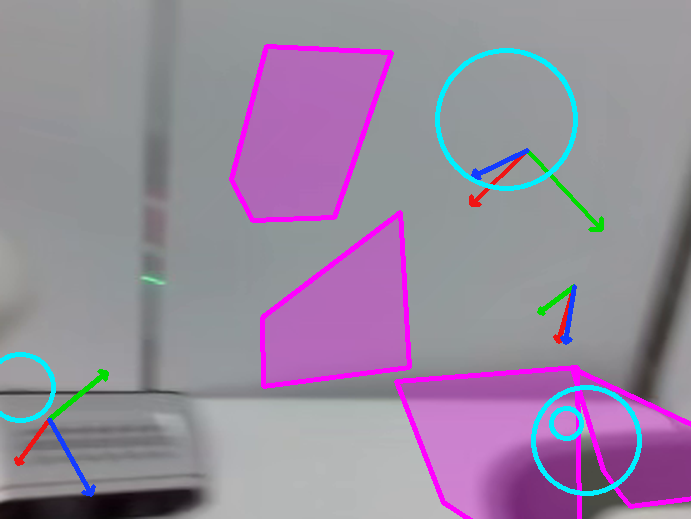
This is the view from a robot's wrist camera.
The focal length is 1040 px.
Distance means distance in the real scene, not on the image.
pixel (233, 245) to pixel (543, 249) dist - 227 millimetres.
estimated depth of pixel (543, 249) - 769 millimetres.
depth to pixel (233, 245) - 730 millimetres.
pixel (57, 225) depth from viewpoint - 702 millimetres.
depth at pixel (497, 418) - 782 millimetres.
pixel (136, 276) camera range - 734 millimetres.
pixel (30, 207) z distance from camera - 692 millimetres.
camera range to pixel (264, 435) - 745 millimetres.
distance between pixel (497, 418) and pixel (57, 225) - 346 millimetres.
